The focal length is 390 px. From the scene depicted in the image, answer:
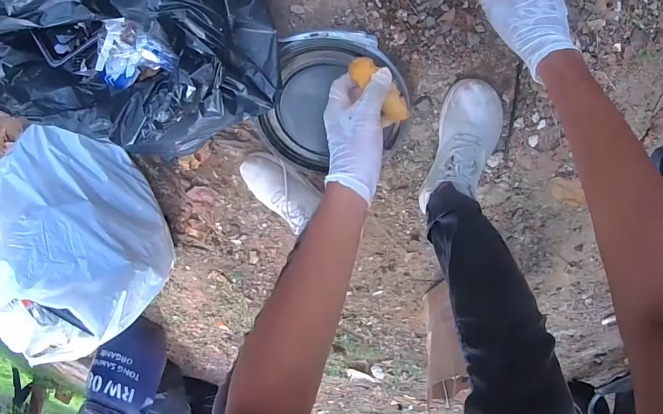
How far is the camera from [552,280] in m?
0.96

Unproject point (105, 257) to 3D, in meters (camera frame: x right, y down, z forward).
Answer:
(-0.452, 0.102, 0.678)

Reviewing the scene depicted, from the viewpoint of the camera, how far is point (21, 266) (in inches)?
21.21

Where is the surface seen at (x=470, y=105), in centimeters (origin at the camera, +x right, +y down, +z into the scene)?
(23.2, -17.0, 60.5)

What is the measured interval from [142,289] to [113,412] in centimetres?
100.9

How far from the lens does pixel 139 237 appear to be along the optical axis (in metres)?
0.77

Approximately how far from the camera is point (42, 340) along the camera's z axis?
27.51 inches

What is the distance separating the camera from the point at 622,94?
1.823ft

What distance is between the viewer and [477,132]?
0.62m

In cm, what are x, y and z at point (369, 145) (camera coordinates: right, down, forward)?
(3.9, -6.3, 39.6)

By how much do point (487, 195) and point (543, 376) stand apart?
0.49 metres

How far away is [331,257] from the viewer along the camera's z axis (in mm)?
376

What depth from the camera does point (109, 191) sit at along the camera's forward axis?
0.72 metres

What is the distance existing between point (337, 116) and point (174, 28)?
27.2cm

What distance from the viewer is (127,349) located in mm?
1426
